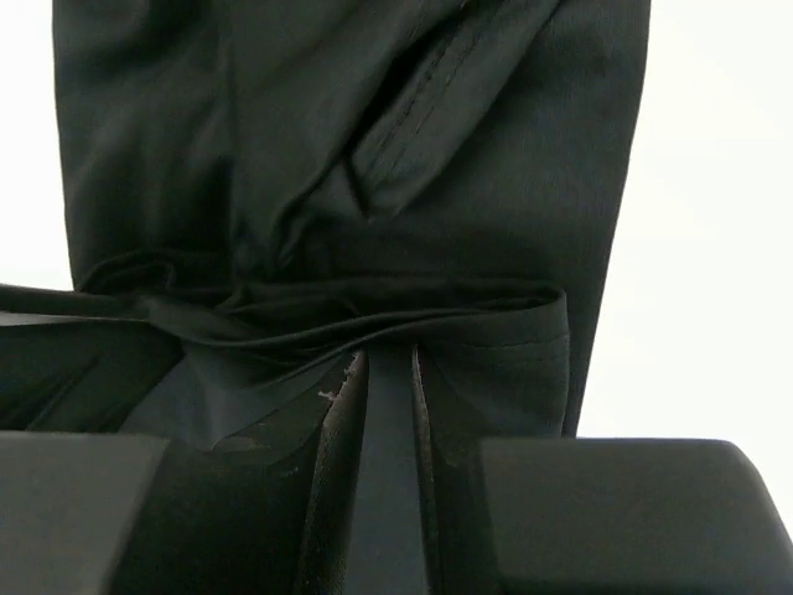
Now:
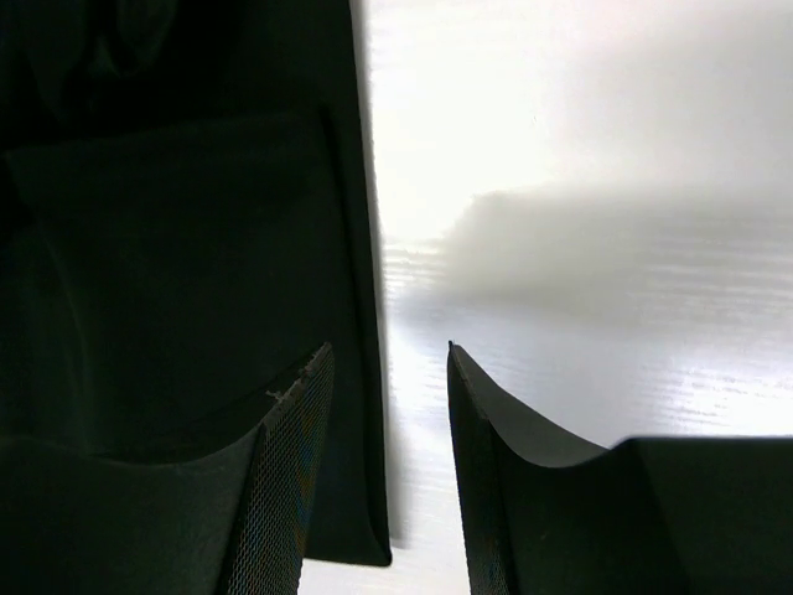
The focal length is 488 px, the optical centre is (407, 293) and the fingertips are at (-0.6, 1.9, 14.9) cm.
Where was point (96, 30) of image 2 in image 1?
[337, 159]
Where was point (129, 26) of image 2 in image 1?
[377, 165]
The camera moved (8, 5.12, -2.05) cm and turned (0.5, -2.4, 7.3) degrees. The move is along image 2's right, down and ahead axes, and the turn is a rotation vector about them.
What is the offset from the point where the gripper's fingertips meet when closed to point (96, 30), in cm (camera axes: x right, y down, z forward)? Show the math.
In image 1: (337, 159)
Lens distortion: small
Without the rotation = (337, 159) rotated by (-0.5, 2.4, -7.3) degrees = (342, 173)
Parallax in x = 342 - 96 = 246 px
Pixels from centre = 342 - 407 = -65 px
Depth = (focal length * move right - pixels from centre * move ahead) / parallax = (488 * 8 - (-65) * (-2.05)) / 246 = (3904 - 133.25) / 246 = 3770.75 / 246 = 15.3 cm
Right of the camera ≈ -9.9 cm
Down from the camera ≈ -8.4 cm
Offset = (right, down, depth) - fingertips = (-9.9, -8.4, 15.3) - (-0.6, 1.9, 14.9) = (-9.3, -10.3, 0.4) cm
Between the fingers? no
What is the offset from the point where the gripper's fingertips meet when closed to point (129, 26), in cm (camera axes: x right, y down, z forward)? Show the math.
In image 1: (377, 165)
Lens distortion: small
Without the rotation = (377, 165) rotated by (-0.5, 2.4, -7.3) degrees = (382, 173)
Parallax in x = 382 - 129 = 253 px
Pixels from centre = 382 - 407 = -25 px
Depth = (focal length * move right - pixels from centre * move ahead) / parallax = (488 * 8 - (-25) * (-2.05)) / 253 = (3904 - 51.25) / 253 = 3852.75 / 253 = 15.2 cm
Right of the camera ≈ -8.8 cm
Down from the camera ≈ -8.5 cm
Offset = (right, down, depth) - fingertips = (-8.8, -8.5, 15.2) - (-0.6, 1.9, 14.9) = (-8.2, -10.4, 0.3) cm
Between the fingers? no
